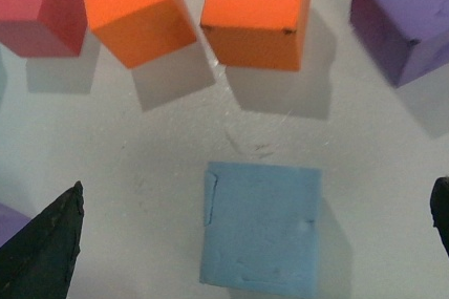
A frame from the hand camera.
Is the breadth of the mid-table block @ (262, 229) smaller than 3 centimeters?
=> No.
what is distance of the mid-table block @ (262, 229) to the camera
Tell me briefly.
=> It's 20.4 centimeters away.
